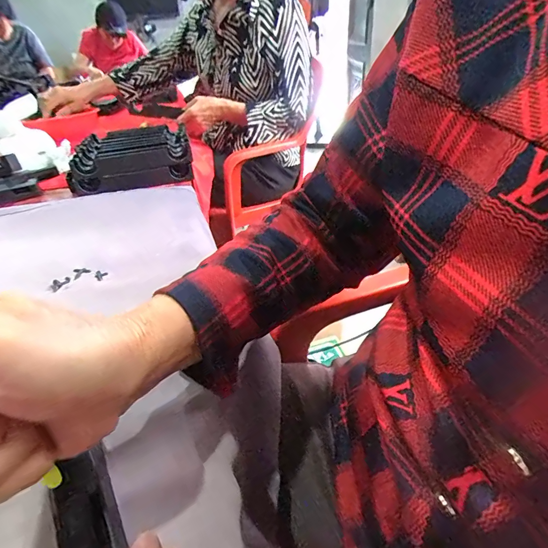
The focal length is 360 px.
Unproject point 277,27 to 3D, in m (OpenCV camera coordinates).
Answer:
(0.007, -0.585, 0.846)

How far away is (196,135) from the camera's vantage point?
973 millimetres

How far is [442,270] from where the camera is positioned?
167mm

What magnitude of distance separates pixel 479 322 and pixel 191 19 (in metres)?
1.20

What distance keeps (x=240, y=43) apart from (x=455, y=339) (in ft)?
3.17

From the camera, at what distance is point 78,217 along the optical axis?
1.633 ft

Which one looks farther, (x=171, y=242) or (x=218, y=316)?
(x=171, y=242)

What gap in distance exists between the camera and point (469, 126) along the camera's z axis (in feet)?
0.55

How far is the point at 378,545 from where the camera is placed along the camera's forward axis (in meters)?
0.25

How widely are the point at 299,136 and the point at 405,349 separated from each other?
82.8 centimetres

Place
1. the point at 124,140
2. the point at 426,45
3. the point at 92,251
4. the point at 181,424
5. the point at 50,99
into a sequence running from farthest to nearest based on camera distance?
the point at 50,99
the point at 124,140
the point at 92,251
the point at 181,424
the point at 426,45

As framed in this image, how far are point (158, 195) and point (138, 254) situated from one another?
0.568ft

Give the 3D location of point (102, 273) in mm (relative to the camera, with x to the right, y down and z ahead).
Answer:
(-193, -1, 401)

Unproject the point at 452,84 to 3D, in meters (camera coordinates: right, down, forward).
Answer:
(0.085, -0.090, 0.169)

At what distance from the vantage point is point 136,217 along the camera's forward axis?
50.8cm

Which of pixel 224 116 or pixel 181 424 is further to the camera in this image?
pixel 224 116

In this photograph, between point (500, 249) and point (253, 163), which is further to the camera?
point (253, 163)

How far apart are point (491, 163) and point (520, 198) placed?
0.084 ft

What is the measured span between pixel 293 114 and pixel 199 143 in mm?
264

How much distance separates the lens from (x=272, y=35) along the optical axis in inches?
33.53

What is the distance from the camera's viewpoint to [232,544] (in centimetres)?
18.8

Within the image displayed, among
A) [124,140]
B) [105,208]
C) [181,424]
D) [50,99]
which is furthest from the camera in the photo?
[50,99]

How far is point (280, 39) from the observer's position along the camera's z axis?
33.69 inches
